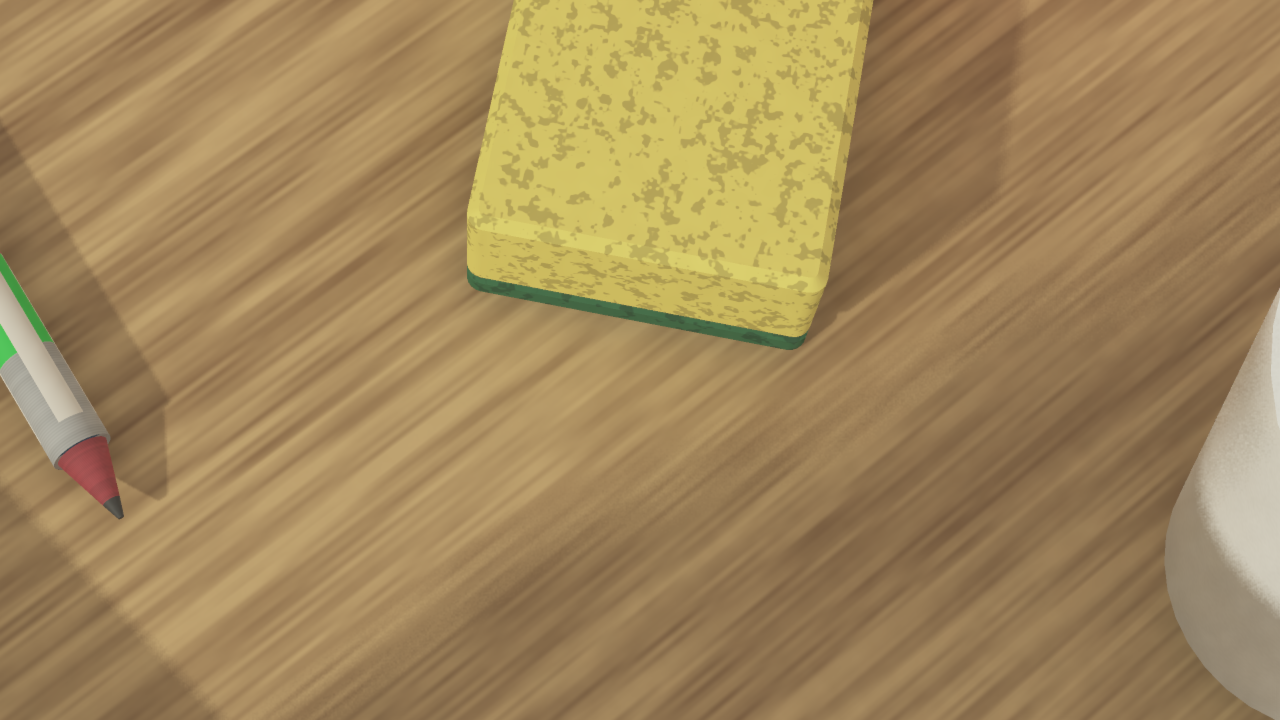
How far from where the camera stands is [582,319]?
44.4 cm

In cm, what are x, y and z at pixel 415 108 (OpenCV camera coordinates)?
(-4.3, -4.8, 45.6)

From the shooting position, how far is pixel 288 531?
426mm

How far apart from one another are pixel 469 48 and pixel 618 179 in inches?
2.30

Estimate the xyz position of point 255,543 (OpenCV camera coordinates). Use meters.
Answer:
(-0.068, 0.032, 0.425)

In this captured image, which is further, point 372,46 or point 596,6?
point 372,46

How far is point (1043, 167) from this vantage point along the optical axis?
46.1 cm

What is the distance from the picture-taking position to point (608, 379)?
0.440 meters

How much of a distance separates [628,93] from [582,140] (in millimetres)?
12

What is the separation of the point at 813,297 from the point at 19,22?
0.161 metres

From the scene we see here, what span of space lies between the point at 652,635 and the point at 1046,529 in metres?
0.075

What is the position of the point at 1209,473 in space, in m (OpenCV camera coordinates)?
(0.092, 0.018, 0.391)

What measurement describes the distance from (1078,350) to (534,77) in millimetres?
114

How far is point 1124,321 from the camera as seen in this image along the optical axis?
451 mm

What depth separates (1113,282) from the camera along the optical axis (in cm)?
45.4

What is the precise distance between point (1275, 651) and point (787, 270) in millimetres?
103

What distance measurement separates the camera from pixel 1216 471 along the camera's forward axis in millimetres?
384

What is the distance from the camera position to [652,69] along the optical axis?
0.426 m

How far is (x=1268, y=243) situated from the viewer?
18.06 inches

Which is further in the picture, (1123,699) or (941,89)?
(941,89)
